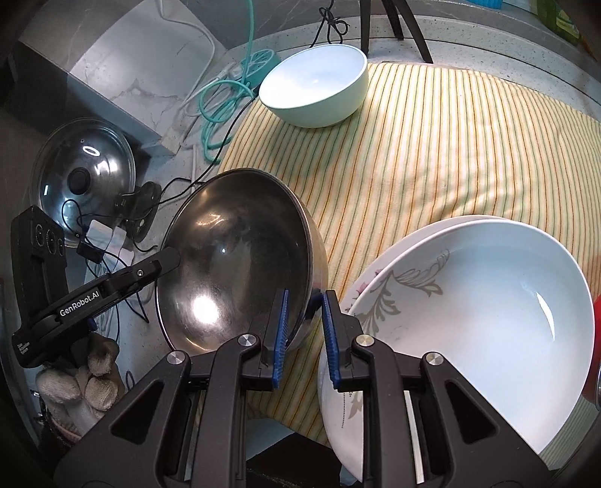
The point at (406,335) to the point at (342,396), how far, in millimeters? Just the number.
Answer:
53
Give the pixel coordinates of the pale green bowl.
Answer:
(316,86)
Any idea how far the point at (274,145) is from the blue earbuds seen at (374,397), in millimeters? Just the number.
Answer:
Can't see any blue earbuds.
Point to a white plate, then give the depth in millimeters.
Answer:
(470,308), 114 mm
From the camera, how far is the striped cloth seen at (432,158), in millimeters? Just the number.
Answer:
164
